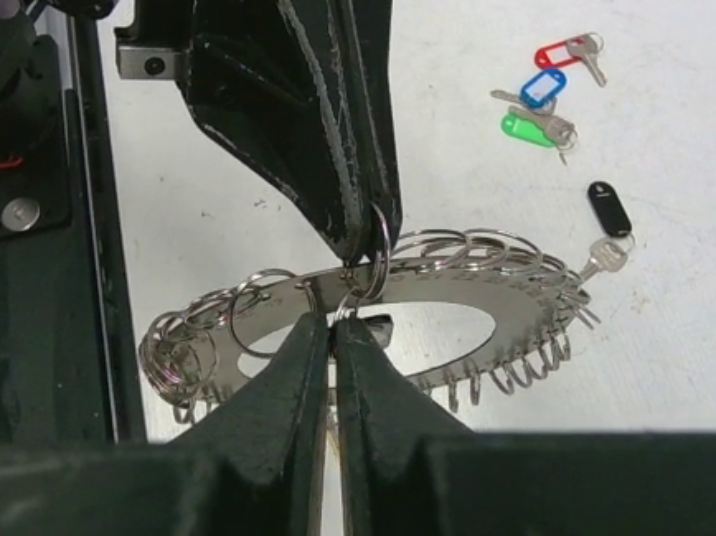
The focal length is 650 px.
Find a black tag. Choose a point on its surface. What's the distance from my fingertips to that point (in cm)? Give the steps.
Where the fingertips would meet: pixel (330, 330), depth ≈ 14.9 cm
Black tag: pixel (607, 208), depth ≈ 48.1 cm
Forward = object depth − fingertip depth = 48.1 − 14.9 = 33.2 cm
Right of the fingertips ≈ 19.9 cm
Down from the fingertips ≈ -4.8 cm
Straight-line distance = √(forward² + right² + down²) = √(33.2² + 19.9² + (-4.8)²) = 39.0 cm
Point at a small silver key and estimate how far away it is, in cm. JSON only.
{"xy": [583, 48], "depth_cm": 55.1}
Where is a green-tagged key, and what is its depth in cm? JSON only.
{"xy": [513, 126], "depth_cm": 52.1}
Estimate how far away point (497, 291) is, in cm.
17.5
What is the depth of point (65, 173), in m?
0.509
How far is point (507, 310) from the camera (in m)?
0.183
